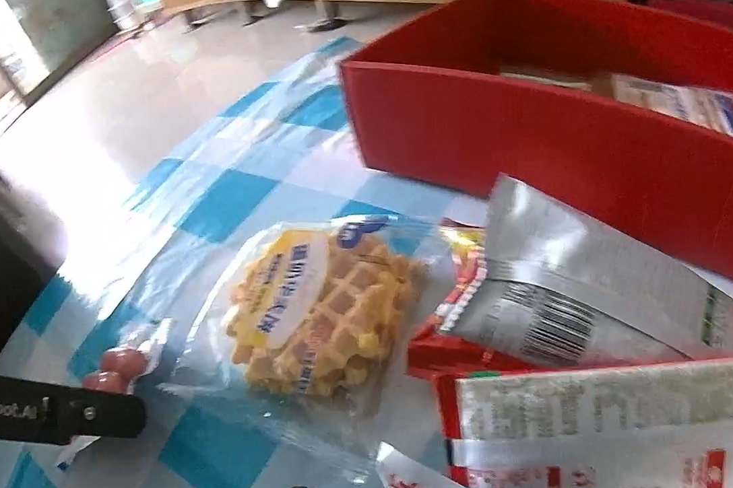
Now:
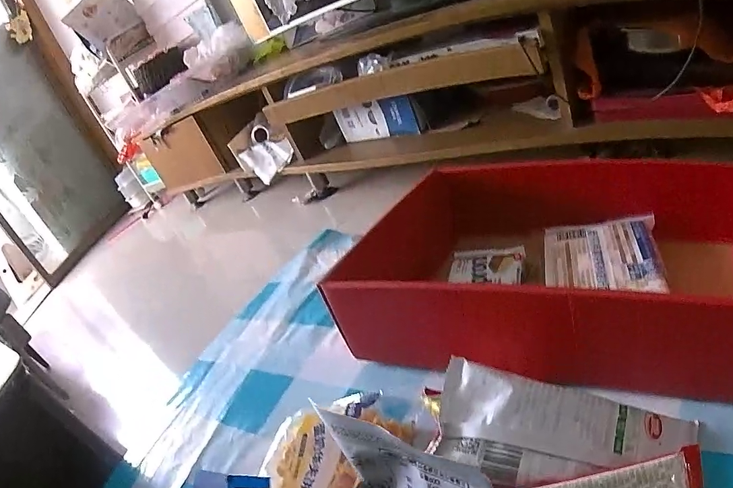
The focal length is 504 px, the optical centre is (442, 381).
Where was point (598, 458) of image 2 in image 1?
[683, 343]
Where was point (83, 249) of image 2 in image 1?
[64, 69]
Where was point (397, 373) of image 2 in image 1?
[417, 190]
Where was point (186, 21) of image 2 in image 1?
out of view
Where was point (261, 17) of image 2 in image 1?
out of view
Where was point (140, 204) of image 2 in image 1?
[131, 25]
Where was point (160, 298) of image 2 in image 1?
[136, 116]
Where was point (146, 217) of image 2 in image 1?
[135, 38]
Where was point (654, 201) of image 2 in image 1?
out of view
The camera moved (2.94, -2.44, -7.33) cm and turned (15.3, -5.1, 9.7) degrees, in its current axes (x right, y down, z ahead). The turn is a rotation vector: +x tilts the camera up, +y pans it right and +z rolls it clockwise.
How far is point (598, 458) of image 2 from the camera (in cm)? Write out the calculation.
Match in image 1: (683, 343)
Lens distortion: too large to triangulate
Estimated depth: about 23.2 cm
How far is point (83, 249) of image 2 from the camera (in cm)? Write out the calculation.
Match in image 1: (64, 69)
Lens distortion: too large to triangulate
Estimated depth: about 213.6 cm
